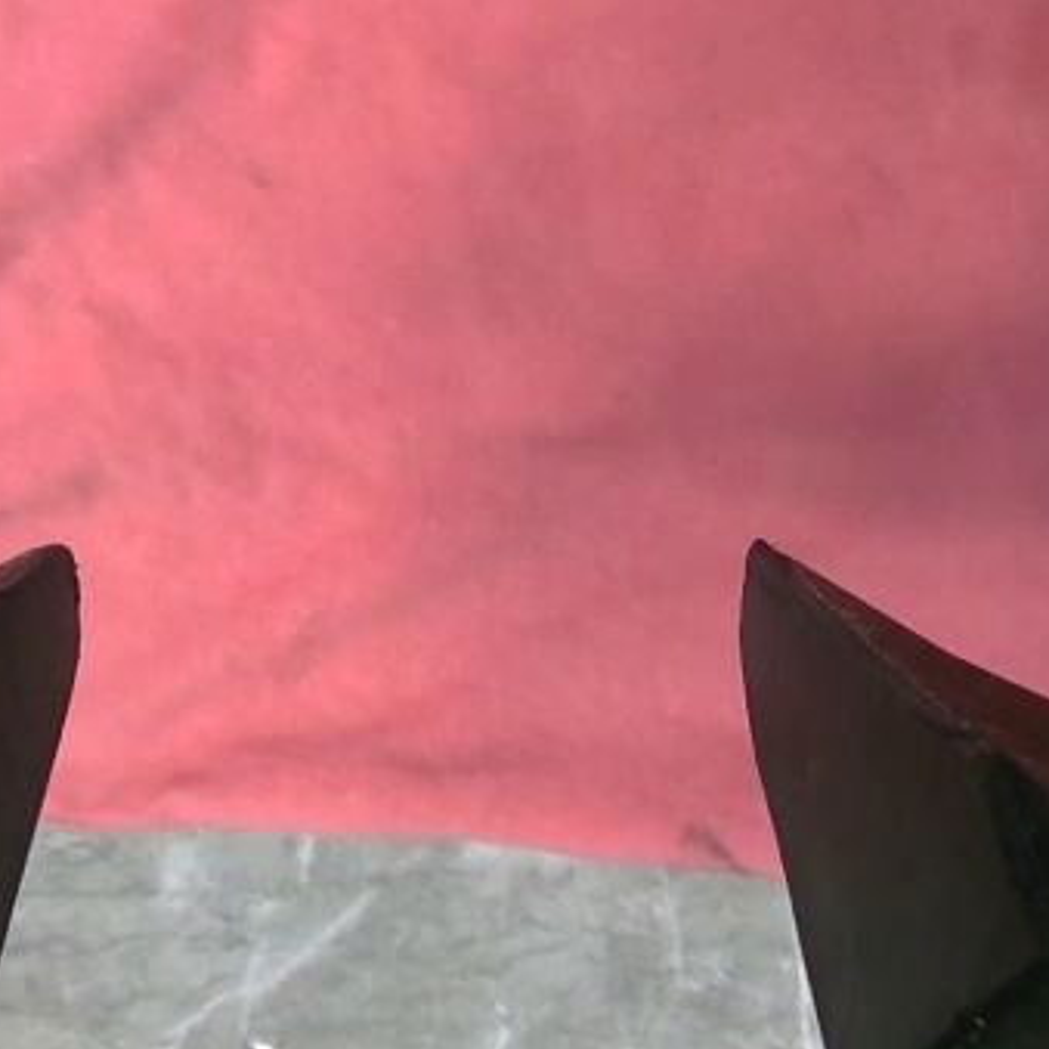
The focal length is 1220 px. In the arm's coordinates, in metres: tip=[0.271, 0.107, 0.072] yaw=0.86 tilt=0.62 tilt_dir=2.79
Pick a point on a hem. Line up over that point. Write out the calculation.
Hem: at (360, 793)
Going straight down, the gripper lands at: (506, 433)
Gap right in the image ≈ -0.029 m
Gap up in the image ≈ -0.075 m
Image right, in the arm's axes = (cos(yaw), sin(yaw)) = (cos(0.86), sin(0.86)) = (0.652, 0.758)
Image up, in the arm's axes = (-sin(yaw), cos(yaw)) = (-0.758, 0.652)
Move = gap right × image right + gap up × image up = -0.029 × (0.652, 0.758) + (-0.075) × (-0.758, 0.652) = (0.038, -0.071) m
New position = tip + move = (0.271, 0.107) + (0.038, -0.071) = (0.309, 0.036) m
Length of the move = √(0.038² + (-0.071)²) = 0.081 m
Lined up before the move (within 0.02 m)? 0.081 ≥ 0.02, so no
